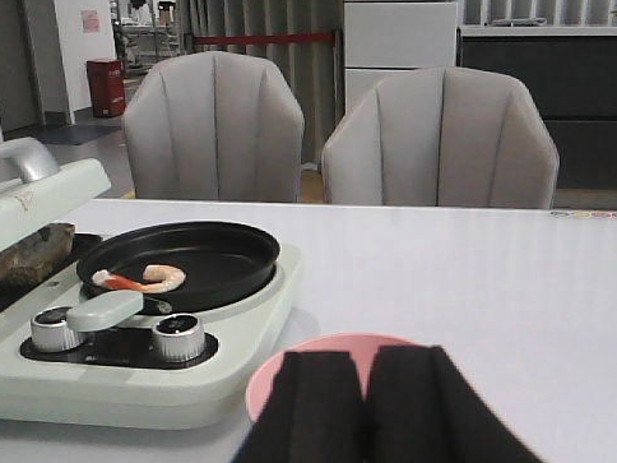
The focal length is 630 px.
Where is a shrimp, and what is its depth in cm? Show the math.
Pixel: (165, 277)
Edge pixels: (92, 278), (184, 278)
Size in pixels = 184 − 92 = 92 px
True size ≈ 7.3 cm
Depth = focal length × true size / size in pixels = 630 × 7.3 / 92 = 50.0 cm
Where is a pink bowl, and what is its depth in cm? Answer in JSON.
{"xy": [362, 347], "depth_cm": 42.9}
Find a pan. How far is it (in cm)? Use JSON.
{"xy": [227, 259], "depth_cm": 58.2}
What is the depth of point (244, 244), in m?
0.59
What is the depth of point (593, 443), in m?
0.42
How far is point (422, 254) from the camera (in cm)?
74.0
